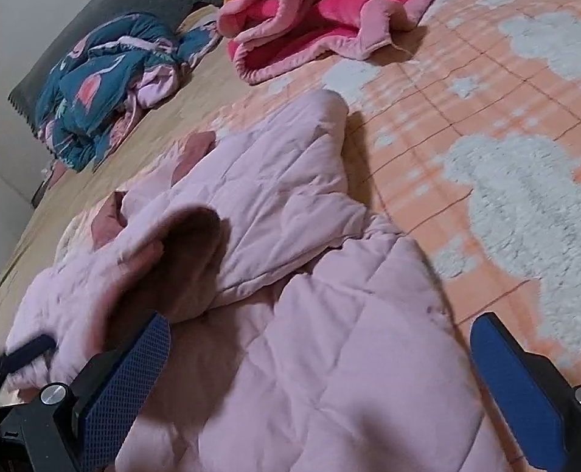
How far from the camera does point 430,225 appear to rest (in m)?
0.22

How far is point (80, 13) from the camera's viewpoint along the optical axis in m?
1.63

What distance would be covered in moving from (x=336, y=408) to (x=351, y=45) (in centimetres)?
46.2

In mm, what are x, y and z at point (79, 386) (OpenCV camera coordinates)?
(-52, 37, 75)

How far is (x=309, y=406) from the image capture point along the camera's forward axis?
16.6 cm

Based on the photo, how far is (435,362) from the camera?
142 mm

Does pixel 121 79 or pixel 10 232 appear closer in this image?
pixel 121 79

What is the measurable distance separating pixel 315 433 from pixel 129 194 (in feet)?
1.52

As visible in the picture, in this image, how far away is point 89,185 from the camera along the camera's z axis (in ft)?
3.31

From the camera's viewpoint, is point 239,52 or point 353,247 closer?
point 353,247

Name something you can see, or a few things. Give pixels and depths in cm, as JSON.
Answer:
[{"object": "bright pink fleece garment", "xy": [323, 2], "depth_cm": 52.2}]

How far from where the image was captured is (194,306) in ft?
0.78

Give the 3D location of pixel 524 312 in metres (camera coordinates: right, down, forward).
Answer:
(0.112, 0.039, 0.153)

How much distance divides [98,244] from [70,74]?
1028mm

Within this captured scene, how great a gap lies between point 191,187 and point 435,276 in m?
0.24

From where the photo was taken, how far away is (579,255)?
0.15m

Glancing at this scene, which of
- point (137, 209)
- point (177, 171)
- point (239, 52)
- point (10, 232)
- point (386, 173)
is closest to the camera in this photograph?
point (386, 173)

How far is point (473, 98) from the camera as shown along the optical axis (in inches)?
10.66
